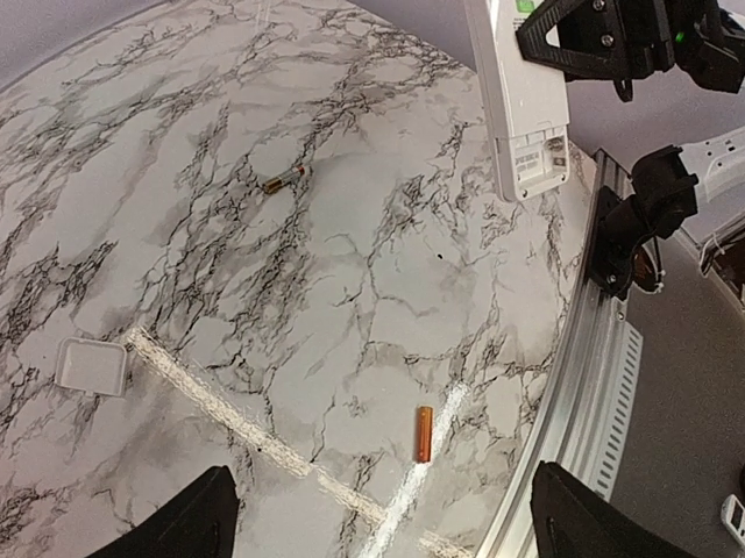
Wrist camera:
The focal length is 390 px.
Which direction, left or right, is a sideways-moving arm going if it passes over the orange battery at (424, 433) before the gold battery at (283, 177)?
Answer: Left
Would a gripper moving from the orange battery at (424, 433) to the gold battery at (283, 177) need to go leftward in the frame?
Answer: Yes
